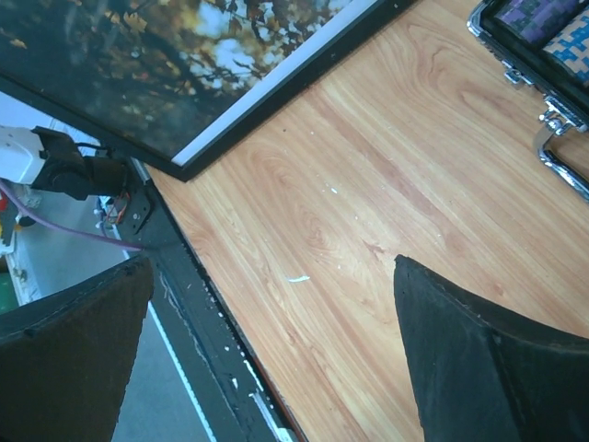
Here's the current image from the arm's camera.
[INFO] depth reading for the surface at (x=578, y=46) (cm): 25
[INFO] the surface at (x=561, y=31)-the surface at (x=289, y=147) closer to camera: surface at (x=561, y=31)
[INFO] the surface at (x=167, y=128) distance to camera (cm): 48
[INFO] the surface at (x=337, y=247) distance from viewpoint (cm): 41
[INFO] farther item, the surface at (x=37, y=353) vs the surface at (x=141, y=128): surface at (x=141, y=128)
